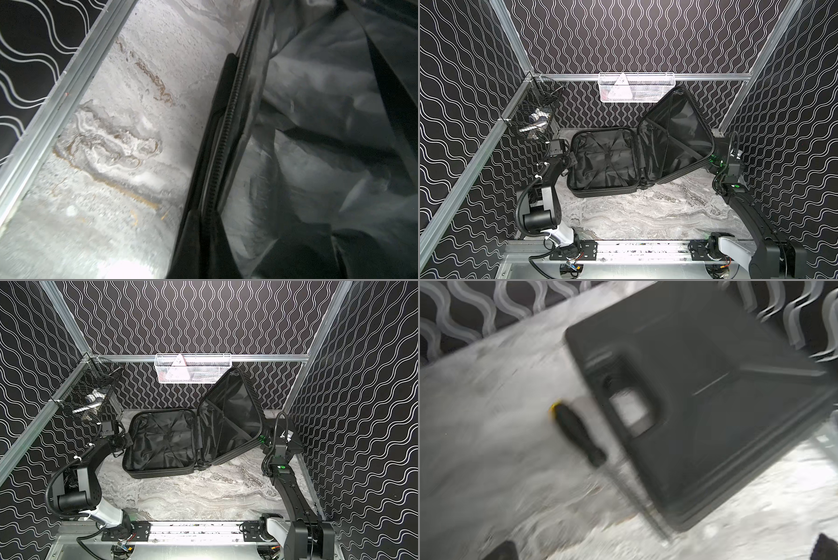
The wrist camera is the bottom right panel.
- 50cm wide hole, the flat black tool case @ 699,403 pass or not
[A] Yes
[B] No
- [A]
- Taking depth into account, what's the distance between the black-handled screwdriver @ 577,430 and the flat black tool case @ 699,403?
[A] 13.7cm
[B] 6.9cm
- [A]
